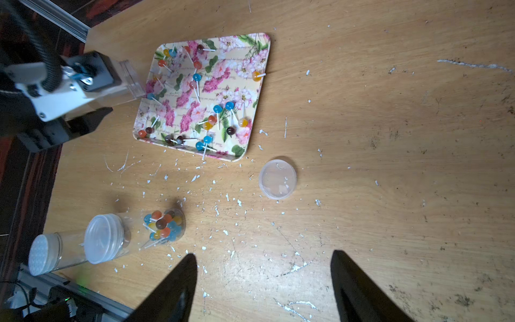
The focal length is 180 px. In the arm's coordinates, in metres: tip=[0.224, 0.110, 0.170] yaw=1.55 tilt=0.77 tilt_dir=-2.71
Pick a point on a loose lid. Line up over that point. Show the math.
Loose lid: at (278, 179)
Going straight down, the gripper lands at: (309, 226)
Error right in the image ≈ -0.041 m
Error up in the image ≈ 0.060 m
Image right, in the arm's axes = (cos(yaw), sin(yaw)) = (cos(1.55), sin(1.55)) = (0.021, 1.000)
Image up, in the arm's axes = (-sin(yaw), cos(yaw)) = (-1.000, 0.021)
Move = error right * image right + error up * image up = -0.041 * (0.021, 1.000) + 0.060 * (-1.000, 0.021) = (-0.061, -0.040) m
Goal = tip + move = (0.224, 0.110) + (-0.061, -0.040) = (0.163, 0.070) m
Length of the move = sqrt((-0.061)^2 + (-0.040)^2) = 0.073 m
Lined up already (within 0.02 m)? 0.073 >= 0.02, so no
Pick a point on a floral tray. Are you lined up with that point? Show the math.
Floral tray: at (236, 91)
Going straight down, the gripper lands at: (309, 226)
Error right in the image ≈ -0.115 m
Error up in the image ≈ 0.209 m
Image right, in the arm's axes = (cos(yaw), sin(yaw)) = (cos(1.55), sin(1.55)) = (0.021, 1.000)
Image up, in the arm's axes = (-sin(yaw), cos(yaw)) = (-1.000, 0.021)
Move = error right * image right + error up * image up = -0.115 * (0.021, 1.000) + 0.209 * (-1.000, 0.021) = (-0.211, -0.111) m
Goal = tip + move = (0.224, 0.110) + (-0.211, -0.111) = (0.013, -0.001) m
Length of the move = sqrt((-0.211)^2 + (-0.111)^2) = 0.238 m
Lined up (within 0.02 m)? 0.238 >= 0.02, so no
